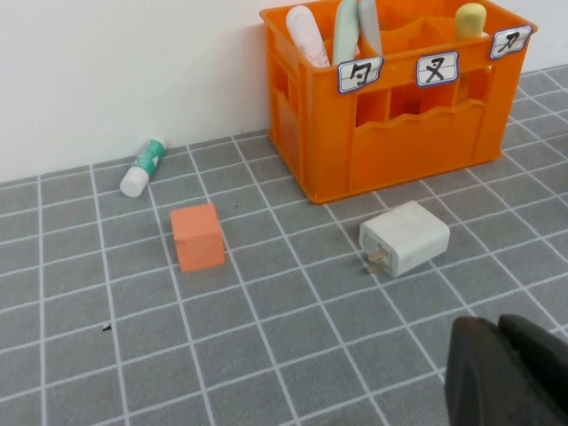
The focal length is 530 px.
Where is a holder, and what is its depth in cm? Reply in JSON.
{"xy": [391, 98], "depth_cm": 45.2}
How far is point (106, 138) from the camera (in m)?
0.544
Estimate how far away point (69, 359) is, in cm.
37.0
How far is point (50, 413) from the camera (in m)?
0.339
